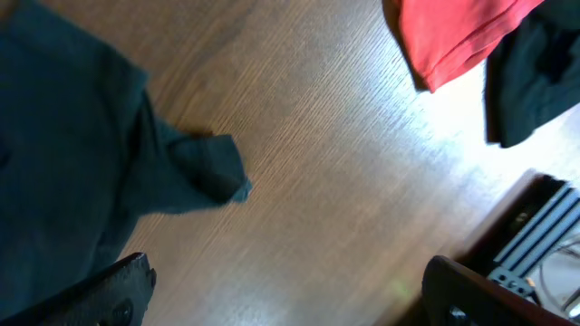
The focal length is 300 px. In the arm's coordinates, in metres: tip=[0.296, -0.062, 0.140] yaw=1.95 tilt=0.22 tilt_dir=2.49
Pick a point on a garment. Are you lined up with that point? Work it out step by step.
Garment: pixel (532, 89)
Where the gripper would land: (252, 150)
Error right in the picture ≈ 0.238 m
Error up in the picture ≈ 0.046 m
Picture right, in the arm's axes = (cos(yaw), sin(yaw)) = (cos(1.95), sin(1.95)) = (-0.370, 0.929)
Picture up, in the arm's axes = (-sin(yaw), cos(yaw)) = (-0.929, -0.370)
Move = error right × picture right + error up × picture up = 0.238 × (-0.370, 0.929) + 0.046 × (-0.929, -0.370) = (-0.131, 0.204) m
New position = tip + move = (0.296, -0.062) + (-0.131, 0.204) = (0.165, 0.142) m
Distance to move = √((-0.131)² + 0.204²) = 0.242 m
Lined up (within 0.02 m)? 0.242 ≥ 0.02, so no
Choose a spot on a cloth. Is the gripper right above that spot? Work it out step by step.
Cloth: pixel (100, 166)
Where the gripper would land: (252, 150)
Error right in the picture ≈ -0.087 m
Error up in the picture ≈ 0.010 m, ignoring height (the point only appears below the landing spot because of the viewpoint)
Picture right, in the arm's axes = (cos(yaw), sin(yaw)) = (cos(1.95), sin(1.95)) = (-0.370, 0.929)
Picture up, in the arm's axes = (-sin(yaw), cos(yaw)) = (-0.929, -0.370)
Move = error right × picture right + error up × picture up = -0.087 × (-0.370, 0.929) + 0.010 × (-0.929, -0.370) = (0.023, -0.085) m
New position = tip + move = (0.296, -0.062) + (0.023, -0.085) = (0.319, -0.147) m
Distance to move = √(0.023² + (-0.085)²) = 0.088 m
Lined up (within 0.02 m)? 0.088 ≥ 0.02, so no
